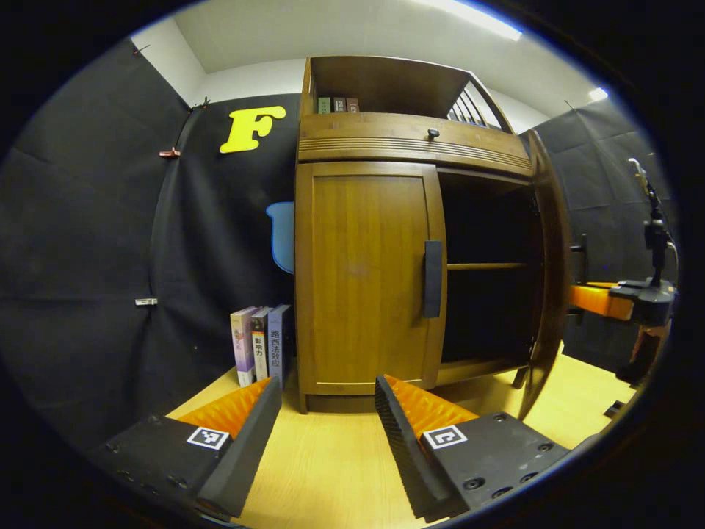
Question: Relative to the camera, is pixel (x=432, y=346) farther off than pixel (x=154, y=359)? Write 1 for yes and 0 for no.
Answer: 0

Question: Let me know whether pixel (x=305, y=241) is farther from the camera than 20 inches. Write 1 for yes and 0 for no.
Answer: 0

Question: How much distance lies between pixel (x=154, y=359) and pixel (x=432, y=346), point to point in inches? Just the number.
Answer: 39.1

Question: Of pixel (x=152, y=354) and pixel (x=370, y=197), which lies nearer to the camera?
Answer: pixel (x=370, y=197)

Question: please estimate depth for pixel (x=393, y=352)
(Unit: inches) Just the number.
Answer: 16.8

Question: Range to pixel (x=209, y=183) in inches? Just the number.
Answer: 31.2

